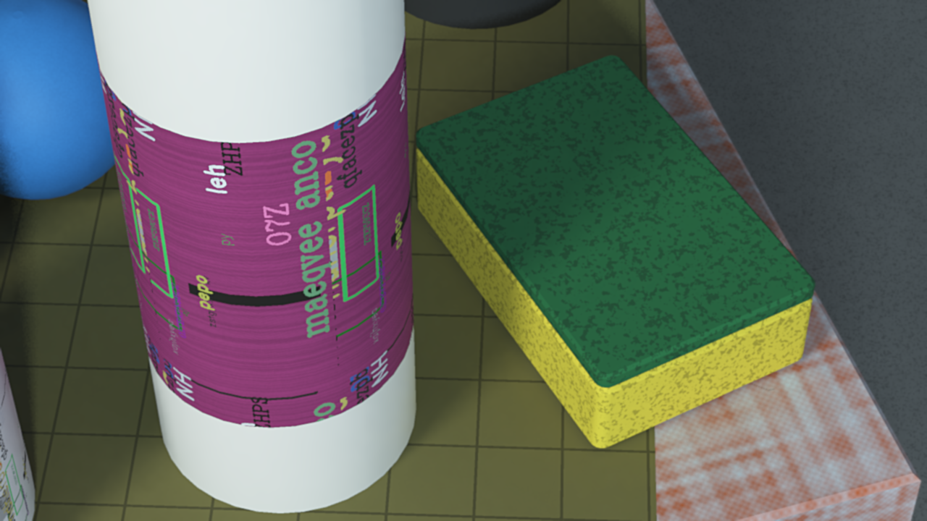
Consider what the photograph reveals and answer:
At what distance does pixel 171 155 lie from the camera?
20.88 inches

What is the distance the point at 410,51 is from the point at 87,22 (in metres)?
0.12

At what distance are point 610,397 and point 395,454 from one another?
0.07 meters

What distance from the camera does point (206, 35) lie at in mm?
496

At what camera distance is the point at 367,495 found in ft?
2.09

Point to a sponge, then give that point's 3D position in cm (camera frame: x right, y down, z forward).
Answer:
(612,249), at (4.4, -0.3, 65.3)

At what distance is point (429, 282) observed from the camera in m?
0.69

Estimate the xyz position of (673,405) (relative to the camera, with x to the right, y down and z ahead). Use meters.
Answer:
(0.062, 0.043, 0.648)

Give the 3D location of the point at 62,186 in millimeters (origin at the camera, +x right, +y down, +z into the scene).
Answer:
(-125, -23, 689)

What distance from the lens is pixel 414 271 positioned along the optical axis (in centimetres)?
69.4

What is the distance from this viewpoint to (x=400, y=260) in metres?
0.59

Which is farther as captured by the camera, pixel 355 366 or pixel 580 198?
pixel 580 198

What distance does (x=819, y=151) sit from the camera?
1.61m

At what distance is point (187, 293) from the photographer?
1.865ft

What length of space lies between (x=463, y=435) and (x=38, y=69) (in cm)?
16.9

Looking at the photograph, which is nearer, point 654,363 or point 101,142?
point 654,363

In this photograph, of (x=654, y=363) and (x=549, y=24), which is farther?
(x=549, y=24)

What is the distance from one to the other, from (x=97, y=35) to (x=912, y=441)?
100.0 centimetres
